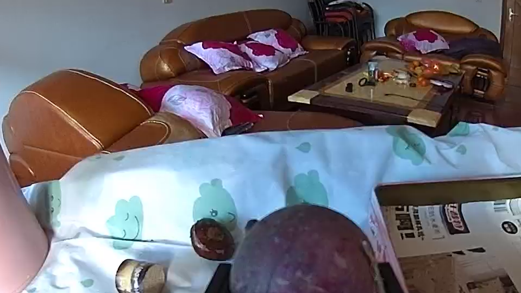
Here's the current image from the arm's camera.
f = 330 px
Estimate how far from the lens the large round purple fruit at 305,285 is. ~8.7 cm
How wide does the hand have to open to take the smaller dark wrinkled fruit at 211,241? ~3.8 cm
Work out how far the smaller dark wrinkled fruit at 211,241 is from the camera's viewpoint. ~27.4 cm
